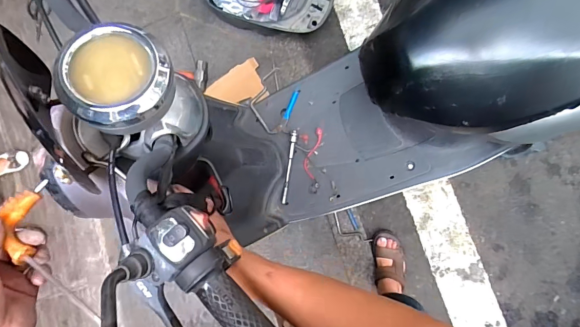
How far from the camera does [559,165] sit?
1147 millimetres

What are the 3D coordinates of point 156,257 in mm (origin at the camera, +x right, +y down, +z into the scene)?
(-119, 83, 326)

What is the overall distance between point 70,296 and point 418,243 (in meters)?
1.335

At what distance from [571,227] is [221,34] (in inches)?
54.09

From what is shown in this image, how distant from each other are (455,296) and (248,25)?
1.187 metres

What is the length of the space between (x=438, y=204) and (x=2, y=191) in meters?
1.701

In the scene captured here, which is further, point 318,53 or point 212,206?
point 318,53

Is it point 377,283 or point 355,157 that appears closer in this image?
point 355,157

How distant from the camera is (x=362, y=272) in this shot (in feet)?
4.145

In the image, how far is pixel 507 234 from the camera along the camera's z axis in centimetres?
117.9

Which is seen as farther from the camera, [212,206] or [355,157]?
[355,157]

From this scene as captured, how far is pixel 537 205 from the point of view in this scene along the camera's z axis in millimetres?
1164

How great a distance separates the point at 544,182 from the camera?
1.157 m

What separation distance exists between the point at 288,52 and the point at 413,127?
64.2 centimetres

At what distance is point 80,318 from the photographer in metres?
1.412

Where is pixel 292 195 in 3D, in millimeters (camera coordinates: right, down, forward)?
(7, 90, 1025)

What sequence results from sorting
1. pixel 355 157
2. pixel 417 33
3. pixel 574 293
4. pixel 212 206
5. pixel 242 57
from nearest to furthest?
pixel 212 206, pixel 417 33, pixel 355 157, pixel 574 293, pixel 242 57

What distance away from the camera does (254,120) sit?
3.517 feet

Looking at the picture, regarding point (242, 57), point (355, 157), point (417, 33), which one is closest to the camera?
point (417, 33)

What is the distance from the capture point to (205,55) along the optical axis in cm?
143.3

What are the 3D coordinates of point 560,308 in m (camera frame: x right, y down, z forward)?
(0.819, 0.438, 1.114)

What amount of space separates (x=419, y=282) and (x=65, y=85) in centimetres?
118.8

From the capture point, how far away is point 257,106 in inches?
42.54
